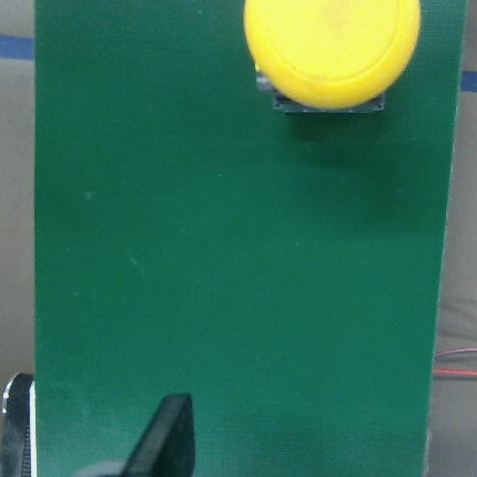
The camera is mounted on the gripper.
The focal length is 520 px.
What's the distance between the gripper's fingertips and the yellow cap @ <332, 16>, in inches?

Approximately 4.4 in.

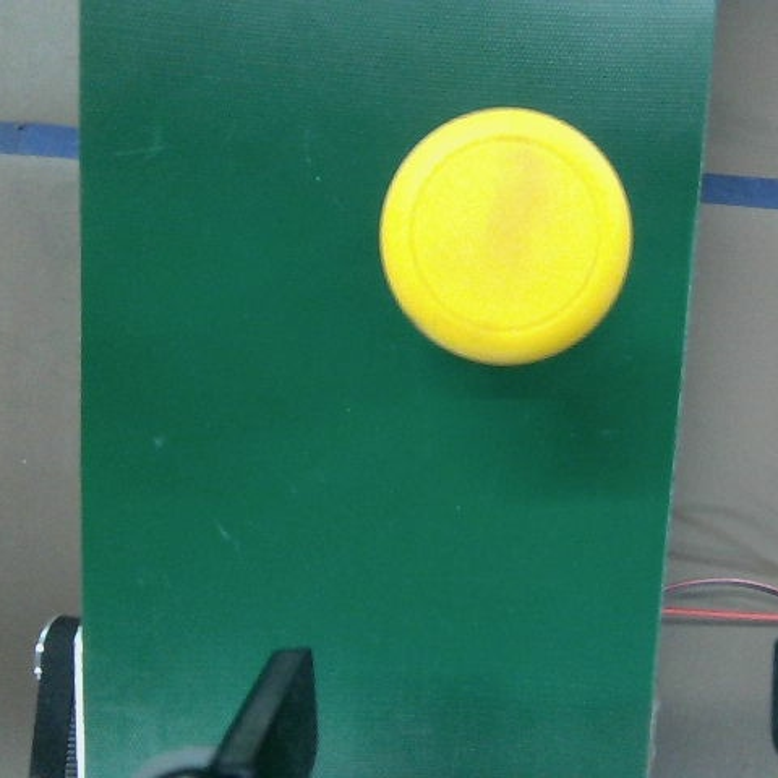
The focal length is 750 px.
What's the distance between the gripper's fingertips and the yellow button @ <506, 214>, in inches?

Approximately 3.6 in.

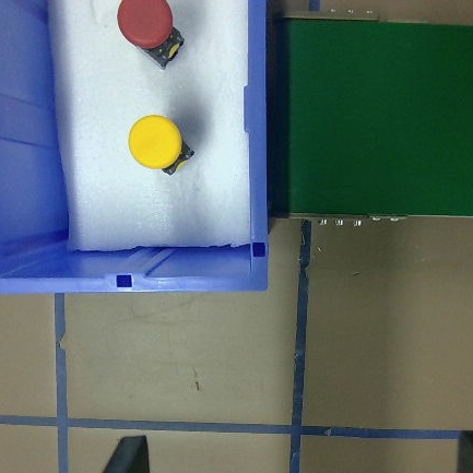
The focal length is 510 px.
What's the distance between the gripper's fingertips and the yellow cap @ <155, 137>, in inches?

Approximately 10.7 in.

